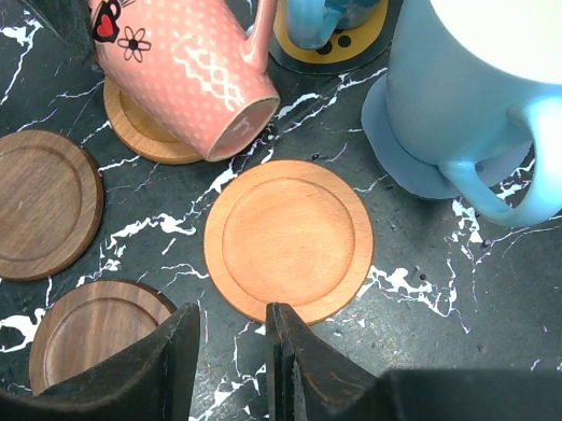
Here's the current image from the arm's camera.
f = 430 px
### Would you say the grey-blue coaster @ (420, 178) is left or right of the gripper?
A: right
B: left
A

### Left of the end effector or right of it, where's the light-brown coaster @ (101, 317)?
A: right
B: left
B

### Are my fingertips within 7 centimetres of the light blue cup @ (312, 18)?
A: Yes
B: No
B

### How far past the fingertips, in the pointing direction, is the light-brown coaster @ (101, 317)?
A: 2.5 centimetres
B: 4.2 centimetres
B

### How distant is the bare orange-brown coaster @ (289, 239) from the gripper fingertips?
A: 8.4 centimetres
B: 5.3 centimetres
A

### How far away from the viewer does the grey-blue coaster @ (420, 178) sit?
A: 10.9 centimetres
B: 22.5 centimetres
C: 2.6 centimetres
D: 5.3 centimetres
B

